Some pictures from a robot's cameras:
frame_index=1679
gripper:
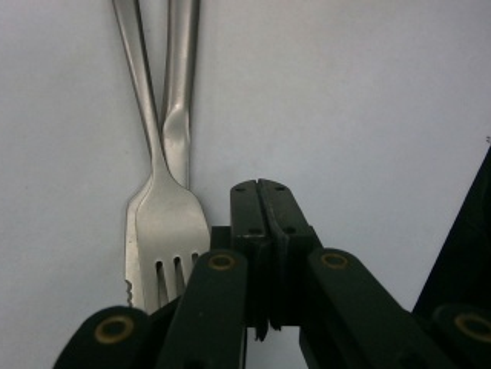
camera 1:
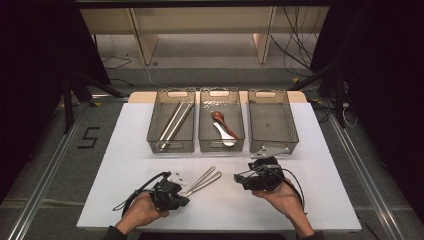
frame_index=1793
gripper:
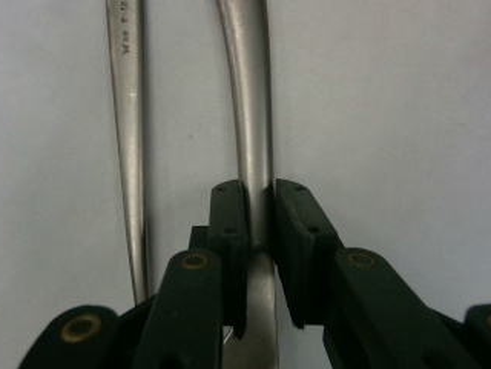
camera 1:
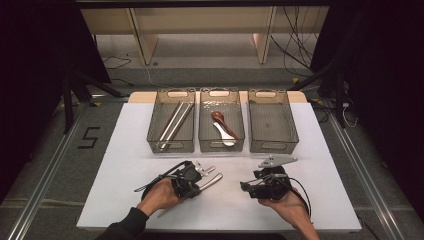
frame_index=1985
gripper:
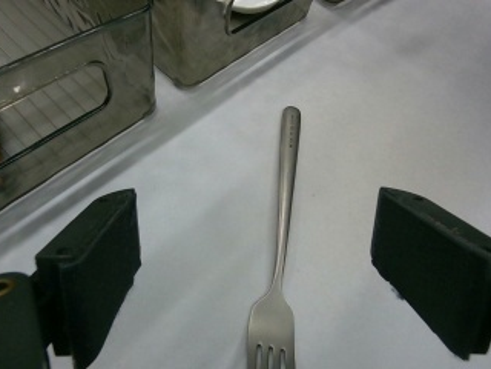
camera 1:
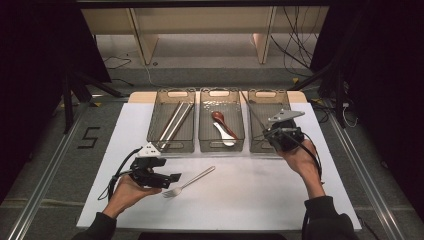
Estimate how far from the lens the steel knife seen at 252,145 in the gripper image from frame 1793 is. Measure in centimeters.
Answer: 9.9
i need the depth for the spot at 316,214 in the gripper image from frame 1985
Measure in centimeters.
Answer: 20.6
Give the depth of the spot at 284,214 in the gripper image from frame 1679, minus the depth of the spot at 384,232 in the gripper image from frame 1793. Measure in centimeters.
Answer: -3.1
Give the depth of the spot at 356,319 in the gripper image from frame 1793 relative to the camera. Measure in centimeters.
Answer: 5.5
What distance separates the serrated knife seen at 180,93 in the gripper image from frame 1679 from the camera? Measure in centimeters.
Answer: 12.3
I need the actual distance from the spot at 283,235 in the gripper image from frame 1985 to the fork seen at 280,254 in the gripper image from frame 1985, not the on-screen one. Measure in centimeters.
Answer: 1.1
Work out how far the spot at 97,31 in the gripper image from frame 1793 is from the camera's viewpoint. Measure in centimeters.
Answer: 11.4
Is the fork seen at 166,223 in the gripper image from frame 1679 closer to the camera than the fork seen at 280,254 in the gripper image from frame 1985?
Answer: Yes.
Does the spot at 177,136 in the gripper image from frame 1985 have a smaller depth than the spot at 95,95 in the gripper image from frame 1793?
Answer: No.
